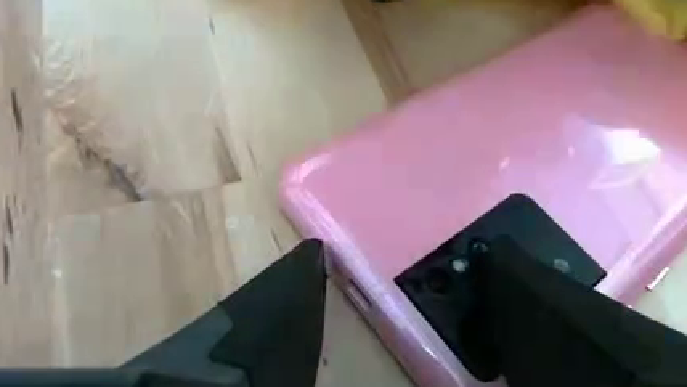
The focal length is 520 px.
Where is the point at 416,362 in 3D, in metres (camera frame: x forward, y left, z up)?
(0.095, -0.013, -0.031)

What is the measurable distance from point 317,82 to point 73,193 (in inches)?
2.42

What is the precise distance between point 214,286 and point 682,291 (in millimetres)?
100

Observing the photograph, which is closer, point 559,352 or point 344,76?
point 559,352

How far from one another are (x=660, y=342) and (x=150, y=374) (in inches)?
2.35

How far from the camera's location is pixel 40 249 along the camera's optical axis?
0.105 m

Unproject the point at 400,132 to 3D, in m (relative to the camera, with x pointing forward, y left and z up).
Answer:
(0.119, -0.013, 0.014)

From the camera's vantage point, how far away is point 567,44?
13.7 centimetres

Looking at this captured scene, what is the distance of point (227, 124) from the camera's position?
12.4 cm

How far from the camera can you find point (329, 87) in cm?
13.1

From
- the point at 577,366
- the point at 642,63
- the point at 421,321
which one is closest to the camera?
the point at 577,366

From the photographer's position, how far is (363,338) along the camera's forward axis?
0.101m

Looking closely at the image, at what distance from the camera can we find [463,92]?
0.414ft

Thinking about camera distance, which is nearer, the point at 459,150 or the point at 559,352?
the point at 559,352

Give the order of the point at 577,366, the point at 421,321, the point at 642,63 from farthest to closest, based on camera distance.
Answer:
1. the point at 642,63
2. the point at 421,321
3. the point at 577,366

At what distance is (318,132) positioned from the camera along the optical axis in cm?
12.5

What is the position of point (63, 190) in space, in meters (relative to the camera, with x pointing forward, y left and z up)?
(0.111, 0.059, 0.001)

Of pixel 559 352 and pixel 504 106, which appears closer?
pixel 559 352

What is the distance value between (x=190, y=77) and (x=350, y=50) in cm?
4.2

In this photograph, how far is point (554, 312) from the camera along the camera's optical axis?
0.243ft

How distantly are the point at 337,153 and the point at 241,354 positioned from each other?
60 mm

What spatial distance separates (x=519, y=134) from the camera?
0.400 feet

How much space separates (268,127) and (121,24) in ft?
0.167
